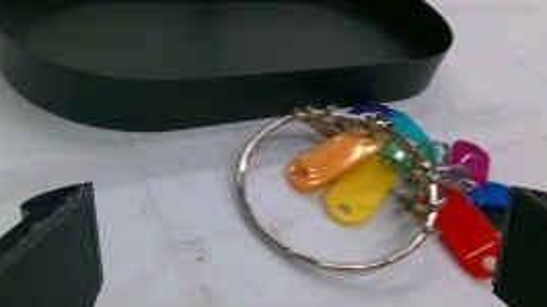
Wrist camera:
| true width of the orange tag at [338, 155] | 0.7 in |
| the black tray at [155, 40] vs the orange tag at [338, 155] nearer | the orange tag |
